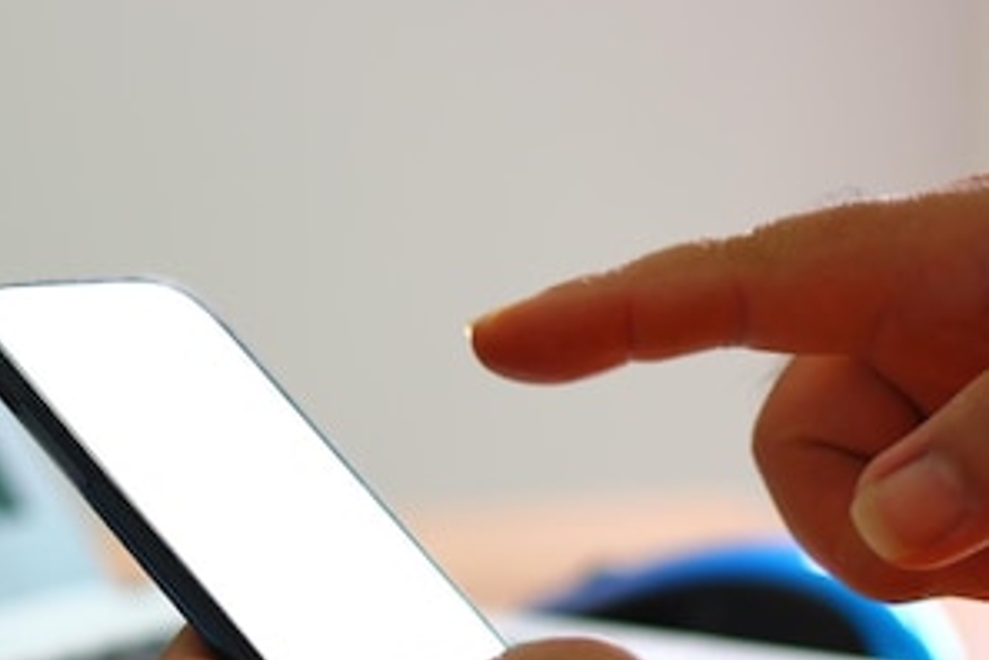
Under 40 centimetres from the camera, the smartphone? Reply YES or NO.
NO.

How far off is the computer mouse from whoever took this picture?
About 92.1 centimetres.

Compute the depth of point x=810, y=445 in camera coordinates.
About 75.8 centimetres.

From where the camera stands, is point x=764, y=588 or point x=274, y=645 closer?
Point x=274, y=645.

